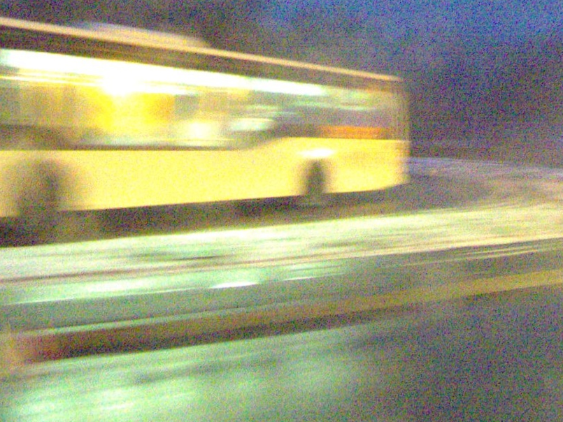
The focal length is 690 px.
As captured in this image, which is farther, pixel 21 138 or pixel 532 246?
pixel 21 138

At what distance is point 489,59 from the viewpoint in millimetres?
48847

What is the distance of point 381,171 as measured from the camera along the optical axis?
642 inches

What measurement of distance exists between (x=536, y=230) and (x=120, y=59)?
275 inches

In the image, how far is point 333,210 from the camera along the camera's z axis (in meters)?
12.1

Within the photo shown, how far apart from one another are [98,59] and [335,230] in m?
4.96

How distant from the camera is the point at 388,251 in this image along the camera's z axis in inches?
322

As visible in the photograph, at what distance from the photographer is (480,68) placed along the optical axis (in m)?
60.4

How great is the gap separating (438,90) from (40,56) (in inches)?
1314

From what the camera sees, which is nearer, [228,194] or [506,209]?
[506,209]

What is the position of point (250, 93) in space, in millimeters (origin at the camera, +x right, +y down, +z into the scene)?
(-589, -2177, 13174)

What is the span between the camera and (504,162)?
26.6m

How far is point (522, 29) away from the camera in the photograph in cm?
4757

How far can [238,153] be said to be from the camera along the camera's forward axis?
12963 mm

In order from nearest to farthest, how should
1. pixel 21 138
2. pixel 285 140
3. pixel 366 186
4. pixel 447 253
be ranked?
pixel 447 253
pixel 21 138
pixel 285 140
pixel 366 186

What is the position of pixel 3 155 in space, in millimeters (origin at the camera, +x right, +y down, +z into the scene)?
(-3814, -754, 9818)

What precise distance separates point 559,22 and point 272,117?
138 ft

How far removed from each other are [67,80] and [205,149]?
2727mm

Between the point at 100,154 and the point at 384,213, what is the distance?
449 centimetres

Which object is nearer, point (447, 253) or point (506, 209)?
point (447, 253)

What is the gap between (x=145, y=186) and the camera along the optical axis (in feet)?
37.9

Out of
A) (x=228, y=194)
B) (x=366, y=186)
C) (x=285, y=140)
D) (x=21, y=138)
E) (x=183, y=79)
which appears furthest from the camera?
(x=366, y=186)

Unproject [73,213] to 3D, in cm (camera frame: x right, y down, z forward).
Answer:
(-313, 1, 1078)
